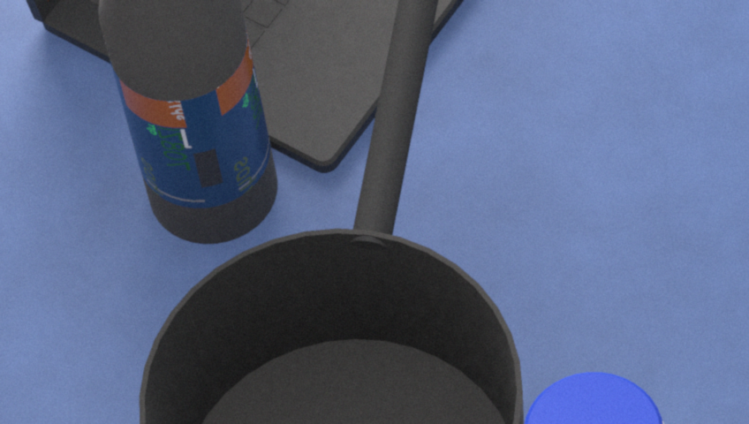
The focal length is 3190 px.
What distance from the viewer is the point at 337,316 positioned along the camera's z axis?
1775 millimetres

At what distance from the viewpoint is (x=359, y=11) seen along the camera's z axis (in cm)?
190.4

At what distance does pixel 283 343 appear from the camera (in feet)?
5.86

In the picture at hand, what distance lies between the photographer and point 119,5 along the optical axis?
1.68 m

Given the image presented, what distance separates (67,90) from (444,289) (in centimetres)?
31.6

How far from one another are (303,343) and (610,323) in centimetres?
17.3

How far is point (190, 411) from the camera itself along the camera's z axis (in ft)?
5.75

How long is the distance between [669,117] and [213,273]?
1.041 feet

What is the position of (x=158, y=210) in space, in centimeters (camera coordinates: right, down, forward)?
(-12.4, -0.1, 183.6)

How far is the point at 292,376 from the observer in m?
1.79

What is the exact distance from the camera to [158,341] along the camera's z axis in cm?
167.8

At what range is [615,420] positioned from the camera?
1.61m

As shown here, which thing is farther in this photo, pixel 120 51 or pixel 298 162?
pixel 298 162

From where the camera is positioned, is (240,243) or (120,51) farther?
(240,243)

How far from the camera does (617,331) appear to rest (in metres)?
1.79

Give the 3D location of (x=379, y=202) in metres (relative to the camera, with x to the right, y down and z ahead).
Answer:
(0.003, -0.005, 1.708)

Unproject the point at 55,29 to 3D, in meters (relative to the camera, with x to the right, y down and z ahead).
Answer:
(-0.192, -0.110, 1.920)

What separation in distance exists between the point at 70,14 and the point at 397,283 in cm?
31.3

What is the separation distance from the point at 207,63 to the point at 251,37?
0.21m

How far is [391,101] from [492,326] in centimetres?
13.8
